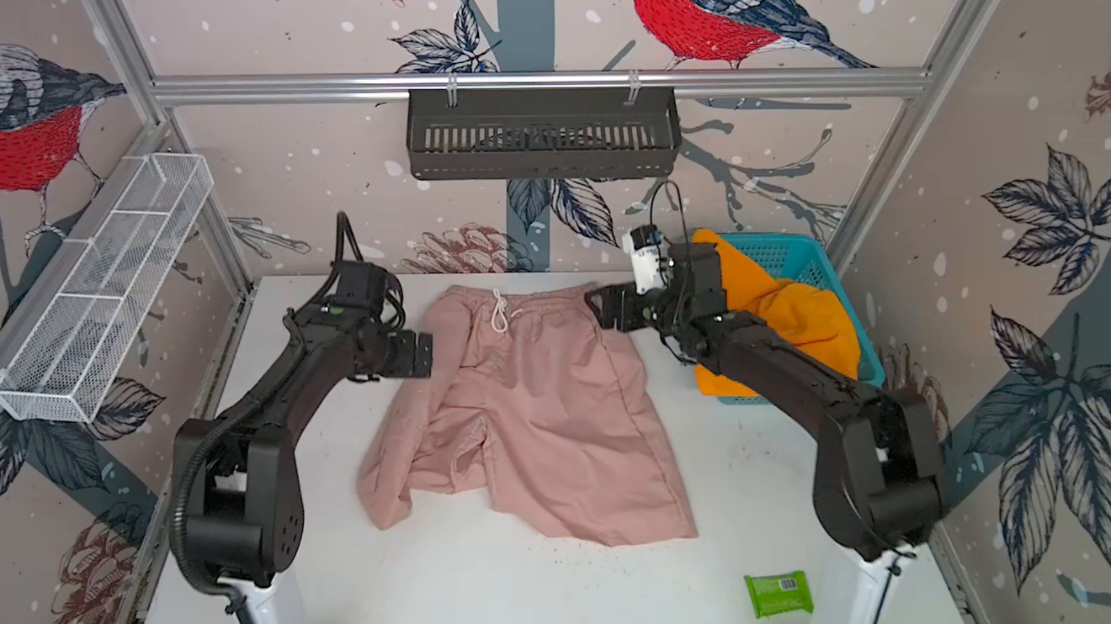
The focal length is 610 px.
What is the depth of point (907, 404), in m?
0.534
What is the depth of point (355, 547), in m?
0.892
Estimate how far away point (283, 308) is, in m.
1.199
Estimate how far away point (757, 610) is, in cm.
82.0
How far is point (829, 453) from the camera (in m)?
0.531
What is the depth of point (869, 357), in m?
0.973
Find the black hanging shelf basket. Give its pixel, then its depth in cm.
(630, 133), 95.5 cm
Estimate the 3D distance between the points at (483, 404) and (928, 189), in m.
0.797
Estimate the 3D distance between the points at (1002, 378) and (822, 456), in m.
0.470
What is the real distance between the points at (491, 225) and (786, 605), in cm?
78.9
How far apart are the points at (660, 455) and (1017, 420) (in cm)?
45.9
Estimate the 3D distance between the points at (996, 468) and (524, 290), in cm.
77.9
